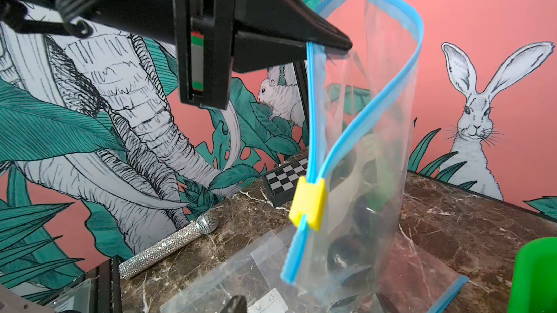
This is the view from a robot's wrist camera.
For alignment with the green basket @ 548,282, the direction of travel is right.
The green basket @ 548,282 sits 30.2 centimeters from the camera.
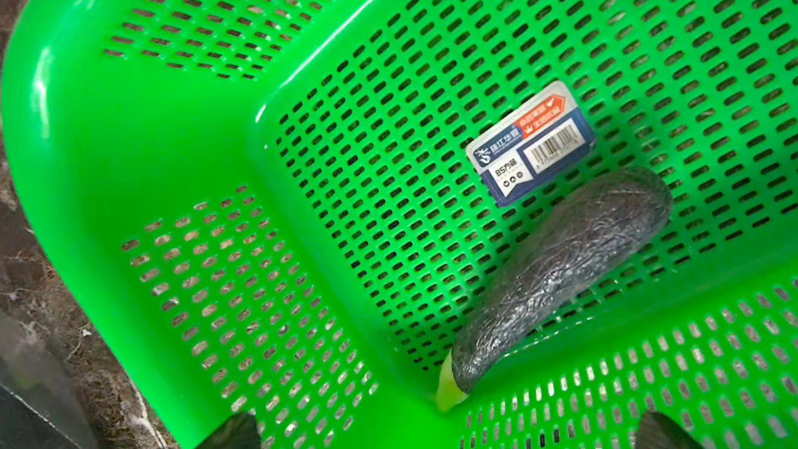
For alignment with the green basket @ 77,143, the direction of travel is left.
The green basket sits 15.9 centimeters from the camera.
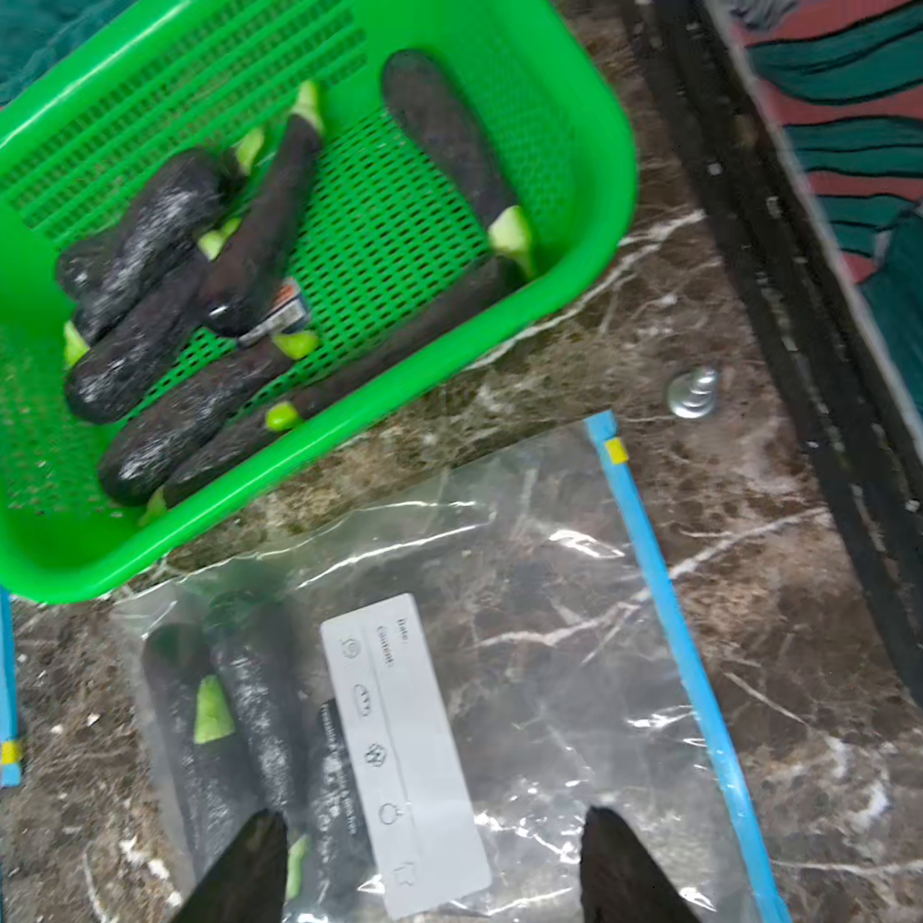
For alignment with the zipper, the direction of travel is right.
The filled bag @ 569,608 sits 32.4 centimeters from the camera.
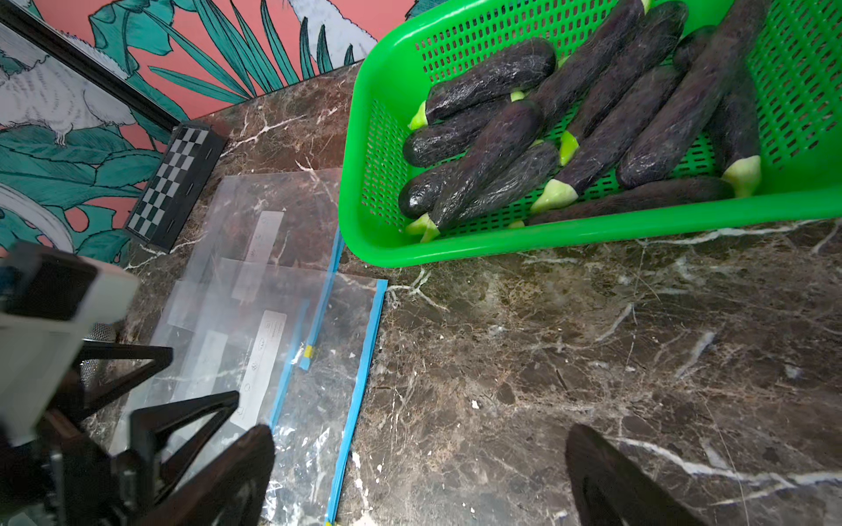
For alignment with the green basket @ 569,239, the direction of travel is right.
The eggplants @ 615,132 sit 26.2 centimeters from the camera.
